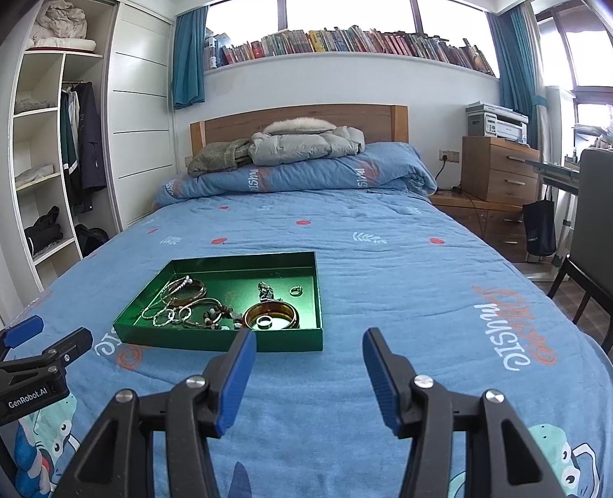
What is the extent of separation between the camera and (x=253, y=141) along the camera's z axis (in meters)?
1.262

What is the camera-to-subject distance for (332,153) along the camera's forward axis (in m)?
1.232

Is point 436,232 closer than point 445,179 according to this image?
Yes

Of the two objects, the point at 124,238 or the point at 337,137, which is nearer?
the point at 124,238

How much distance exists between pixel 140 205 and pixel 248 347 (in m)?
1.782

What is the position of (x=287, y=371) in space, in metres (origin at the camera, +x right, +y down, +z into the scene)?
(-0.021, 0.134, 0.255)

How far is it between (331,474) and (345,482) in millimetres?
14

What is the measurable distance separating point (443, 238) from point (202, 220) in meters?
0.805

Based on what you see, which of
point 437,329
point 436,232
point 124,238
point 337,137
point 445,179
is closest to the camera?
point 437,329

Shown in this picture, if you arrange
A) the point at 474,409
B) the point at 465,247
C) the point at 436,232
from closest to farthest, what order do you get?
the point at 474,409 < the point at 465,247 < the point at 436,232

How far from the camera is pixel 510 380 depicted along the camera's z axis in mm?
186

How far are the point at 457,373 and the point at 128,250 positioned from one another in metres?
0.877

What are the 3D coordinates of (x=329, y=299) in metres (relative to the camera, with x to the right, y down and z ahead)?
(0.036, 0.077, 0.384)

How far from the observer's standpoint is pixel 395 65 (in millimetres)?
1378

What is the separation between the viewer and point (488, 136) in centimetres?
122.0

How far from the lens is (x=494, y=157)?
1.181 metres

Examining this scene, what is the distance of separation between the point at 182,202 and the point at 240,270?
104.1 centimetres

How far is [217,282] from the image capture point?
443mm

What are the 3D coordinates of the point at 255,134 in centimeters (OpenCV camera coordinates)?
(-28.9, -64.8, 131.2)

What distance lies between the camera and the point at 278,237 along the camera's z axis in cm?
65.1

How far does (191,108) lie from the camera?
1640 millimetres

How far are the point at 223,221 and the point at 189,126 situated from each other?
1384mm

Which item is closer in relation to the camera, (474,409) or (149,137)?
(474,409)
